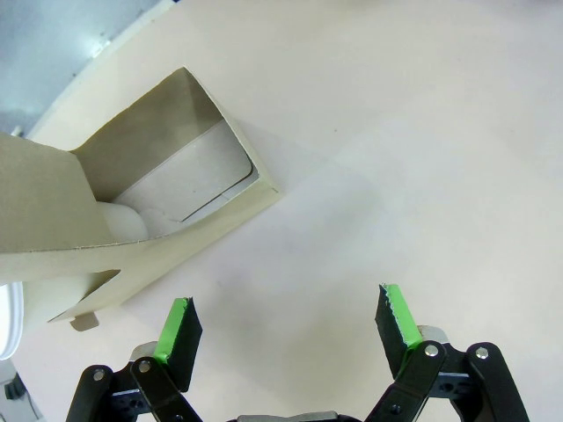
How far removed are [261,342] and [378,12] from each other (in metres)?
0.31

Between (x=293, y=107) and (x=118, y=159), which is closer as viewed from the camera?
(x=118, y=159)

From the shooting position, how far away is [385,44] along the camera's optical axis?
0.792ft

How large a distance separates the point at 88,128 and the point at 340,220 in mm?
265

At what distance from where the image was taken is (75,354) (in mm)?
267

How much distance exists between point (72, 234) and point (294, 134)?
17.8cm

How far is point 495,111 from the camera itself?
22.3 centimetres

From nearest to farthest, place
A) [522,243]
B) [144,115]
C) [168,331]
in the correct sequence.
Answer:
[168,331], [144,115], [522,243]

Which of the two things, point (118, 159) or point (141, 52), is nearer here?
point (118, 159)

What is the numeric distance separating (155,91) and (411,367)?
0.19 meters

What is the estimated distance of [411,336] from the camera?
9.8 centimetres

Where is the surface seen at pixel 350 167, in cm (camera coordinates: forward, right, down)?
(23.9, 5.3, -3.7)

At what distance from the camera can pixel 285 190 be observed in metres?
0.25

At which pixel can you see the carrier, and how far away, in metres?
[44,202], 0.119 metres

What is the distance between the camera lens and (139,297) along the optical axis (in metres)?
0.26

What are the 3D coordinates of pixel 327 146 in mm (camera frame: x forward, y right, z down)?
(243, 36, -54)

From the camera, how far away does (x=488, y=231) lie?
0.716 ft

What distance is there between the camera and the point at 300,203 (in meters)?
0.24
